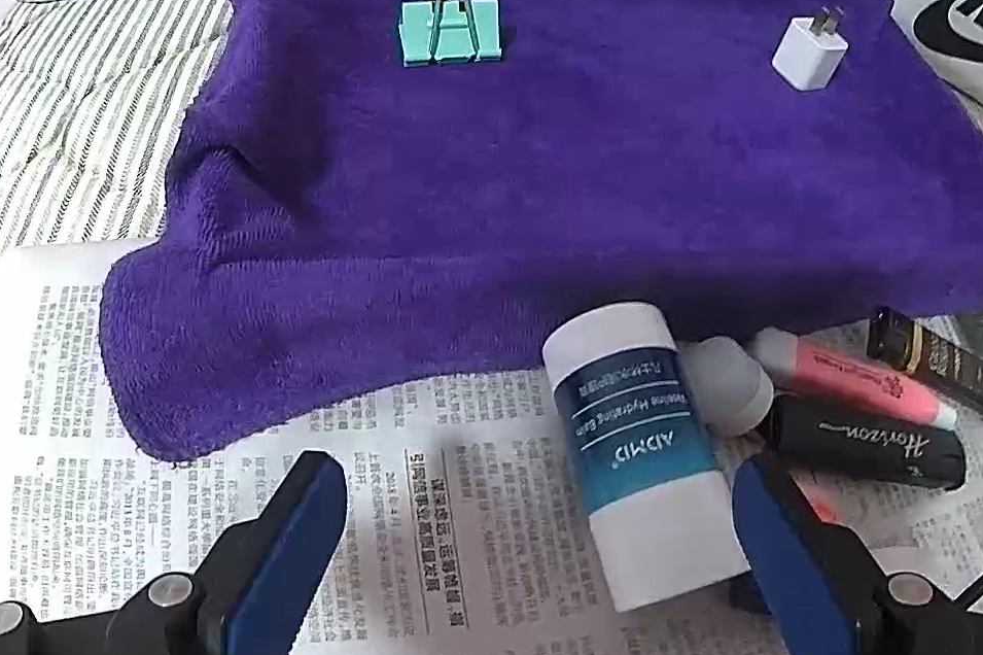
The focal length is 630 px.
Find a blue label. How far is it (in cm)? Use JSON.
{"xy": [638, 434], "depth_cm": 14.7}
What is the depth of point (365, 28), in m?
0.252
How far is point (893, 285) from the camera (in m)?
0.200
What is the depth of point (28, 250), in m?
0.172
